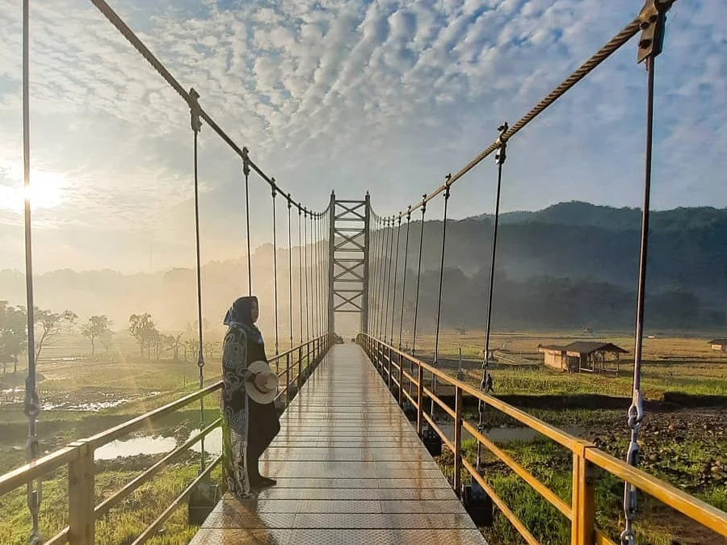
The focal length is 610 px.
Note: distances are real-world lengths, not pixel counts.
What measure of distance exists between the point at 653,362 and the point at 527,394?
2300 cm

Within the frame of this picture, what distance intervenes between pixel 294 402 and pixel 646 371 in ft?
112

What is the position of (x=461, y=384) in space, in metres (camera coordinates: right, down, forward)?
(0.64, 0.73, 3.97)

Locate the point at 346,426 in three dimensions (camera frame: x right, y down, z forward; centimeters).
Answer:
(-17, 159, 624)

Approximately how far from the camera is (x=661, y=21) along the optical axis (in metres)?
2.31

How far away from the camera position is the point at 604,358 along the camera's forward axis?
39911 mm

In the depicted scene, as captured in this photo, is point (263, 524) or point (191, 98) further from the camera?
point (191, 98)

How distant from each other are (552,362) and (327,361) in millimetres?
27713

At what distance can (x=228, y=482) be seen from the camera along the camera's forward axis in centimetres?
367

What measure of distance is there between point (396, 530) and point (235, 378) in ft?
4.16

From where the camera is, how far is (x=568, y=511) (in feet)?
6.86

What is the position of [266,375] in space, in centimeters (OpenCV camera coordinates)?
(-59, 62, 365)

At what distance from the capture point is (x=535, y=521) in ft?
30.9

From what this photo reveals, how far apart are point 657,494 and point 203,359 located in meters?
3.67

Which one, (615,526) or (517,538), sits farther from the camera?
(615,526)

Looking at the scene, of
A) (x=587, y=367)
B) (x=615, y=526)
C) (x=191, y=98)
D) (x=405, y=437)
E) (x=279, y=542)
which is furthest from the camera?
(x=587, y=367)

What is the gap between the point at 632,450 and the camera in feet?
6.90

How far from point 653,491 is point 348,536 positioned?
1.88 meters

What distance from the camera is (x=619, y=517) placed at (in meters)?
10.2

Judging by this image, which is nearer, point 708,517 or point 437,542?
point 708,517

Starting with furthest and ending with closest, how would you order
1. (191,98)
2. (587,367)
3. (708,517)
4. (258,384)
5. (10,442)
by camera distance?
(587,367) > (10,442) > (191,98) > (258,384) > (708,517)

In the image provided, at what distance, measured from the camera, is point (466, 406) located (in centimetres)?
1894

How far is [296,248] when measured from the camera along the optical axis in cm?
1840
